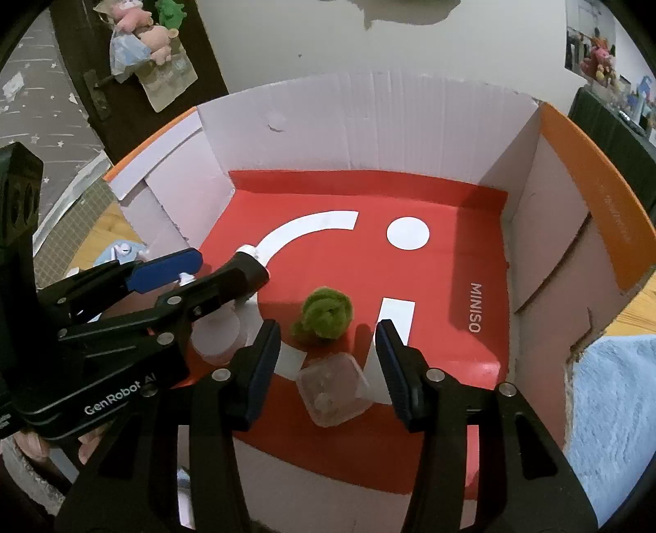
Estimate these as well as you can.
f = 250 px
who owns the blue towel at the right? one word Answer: Unknown
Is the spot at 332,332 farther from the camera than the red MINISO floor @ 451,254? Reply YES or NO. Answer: NO
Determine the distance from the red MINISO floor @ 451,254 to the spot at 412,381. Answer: A straight line from the red MINISO floor @ 451,254 to the spot at 412,381 would be 0.118 metres long.
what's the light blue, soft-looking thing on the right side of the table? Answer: It looks like a light blue cloth or towel.
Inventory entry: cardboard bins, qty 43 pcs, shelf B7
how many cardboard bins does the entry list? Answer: The entry lists 43 pcs.
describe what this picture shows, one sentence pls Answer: A black robotic gripper reaches into an open cardboard enclosure with a red MINISO-printed base holding a green fuzzy ball and a small clear plastic container, with plush toys visible in the background.
